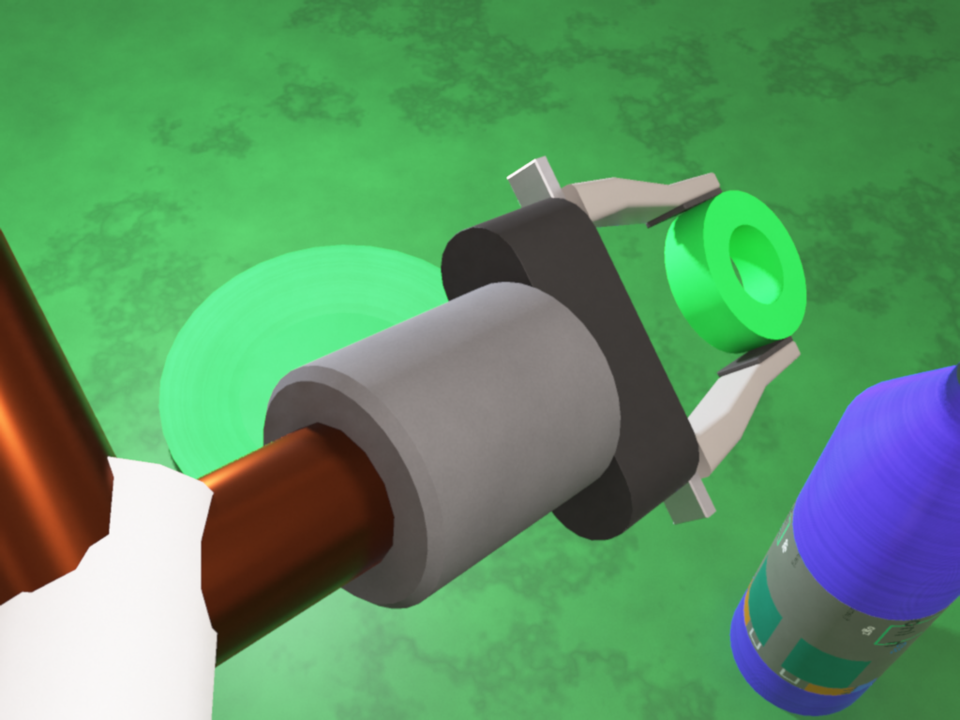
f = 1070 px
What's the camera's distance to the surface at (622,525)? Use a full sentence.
The surface at (622,525) is at a depth of 13 inches.
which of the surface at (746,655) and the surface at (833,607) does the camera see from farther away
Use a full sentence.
Depth comparison of the surface at (746,655) and the surface at (833,607): the farther is the surface at (746,655).
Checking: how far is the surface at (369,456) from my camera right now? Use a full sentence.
In this image, the depth of the surface at (369,456) is roughly 10 inches.
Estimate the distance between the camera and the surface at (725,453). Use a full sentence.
The z-distance from the camera to the surface at (725,453) is 14 inches.
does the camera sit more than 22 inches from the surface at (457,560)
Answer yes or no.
No.
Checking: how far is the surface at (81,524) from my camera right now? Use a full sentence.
The photo places the surface at (81,524) at a depth of 8 inches.
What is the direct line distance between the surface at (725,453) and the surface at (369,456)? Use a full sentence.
distance from the surface at (725,453) to the surface at (369,456) is roughly 6 inches
